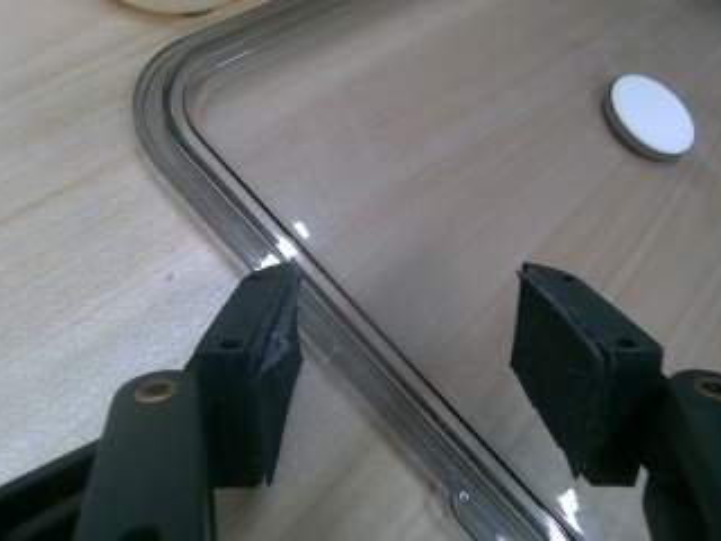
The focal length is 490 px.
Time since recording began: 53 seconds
Question: Quick check: how far is the point at x=131, y=280 from the disc near x=652, y=113 (meters)?
Answer: 0.184

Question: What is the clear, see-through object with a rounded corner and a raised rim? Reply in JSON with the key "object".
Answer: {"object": "clear plastic container or lid"}

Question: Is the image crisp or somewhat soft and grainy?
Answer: Somewhat soft and grainy

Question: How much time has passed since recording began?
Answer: 53 seconds

Question: From this vantage point, how far off is the point at x=131, y=280 (meters)?
Answer: 0.108

Question: what depth is the disc near x=652, y=113 at
Give it in meters.
Answer: 0.179

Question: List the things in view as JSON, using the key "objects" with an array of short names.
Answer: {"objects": ["gripper fingers", "clear plastic container or lid", "round white-topped disc", "pale object at the top edge", "wood-grain surface"]}

